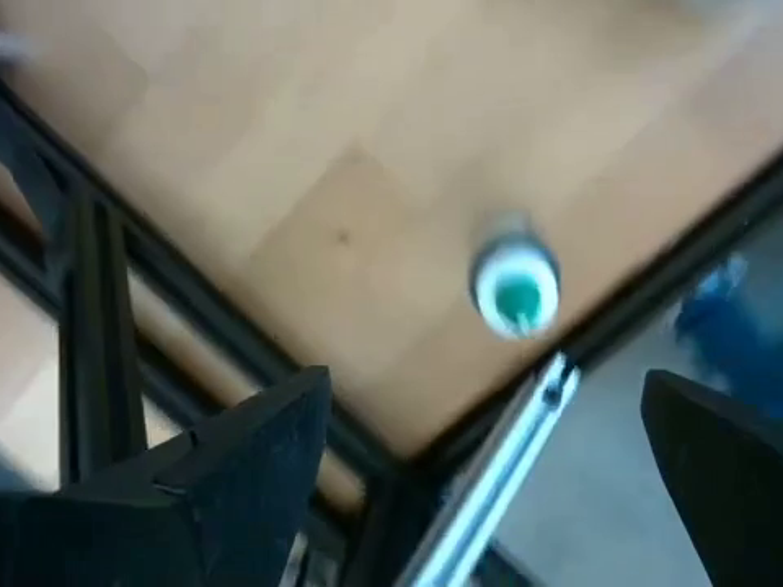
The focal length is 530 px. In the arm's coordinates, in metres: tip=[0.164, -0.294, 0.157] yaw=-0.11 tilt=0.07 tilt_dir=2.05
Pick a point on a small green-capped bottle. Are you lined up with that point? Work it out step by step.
Small green-capped bottle: at (516, 294)
Going straight down, the gripper lands at: (475, 291)
Gap right in the picture ≈ 0.014 m
Gap up in the picture ≈ 0.001 m
Picture right, in the arm's axes = (cos(yaw), sin(yaw)) = (cos(-0.11), sin(-0.11)) = (0.994, -0.110)
Picture up, in the arm's axes = (-sin(yaw), cos(yaw)) = (0.110, 0.994)
Move = gap right × picture right + gap up × picture up = 0.014 × (0.994, -0.110) + 0.001 × (0.110, 0.994) = (0.014, -0.001) m
Goal = tip + move = (0.164, -0.294) + (0.014, -0.001) = (0.178, -0.295) m
Length of the move = √(0.014² + (-0.001)²) = 0.014 m
Lined up (within 0.02 m)? 0.014 < 0.02, so yes
